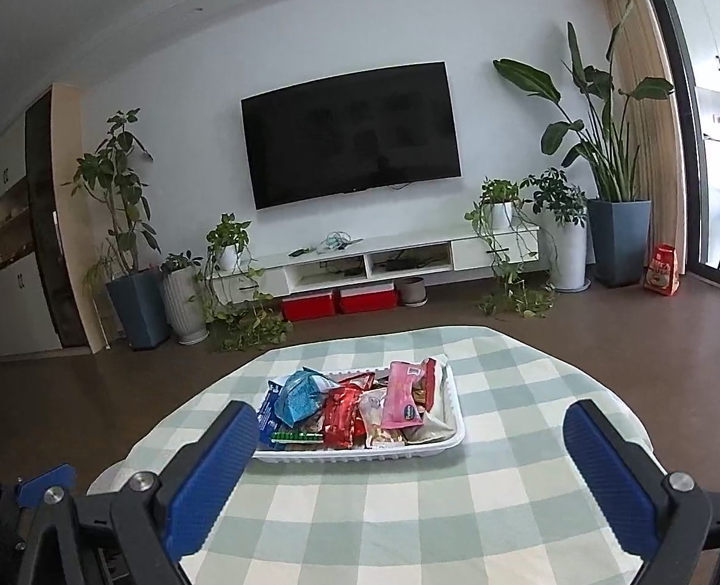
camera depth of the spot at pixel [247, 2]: 6.5 feet
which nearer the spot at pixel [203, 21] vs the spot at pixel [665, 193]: The spot at pixel [665, 193]
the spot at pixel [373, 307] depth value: 7.6 feet
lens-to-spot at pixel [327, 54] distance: 6.8 feet
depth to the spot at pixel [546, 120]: 6.6 feet
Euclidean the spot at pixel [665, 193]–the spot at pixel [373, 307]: 6.9 feet
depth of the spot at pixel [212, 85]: 7.1 feet
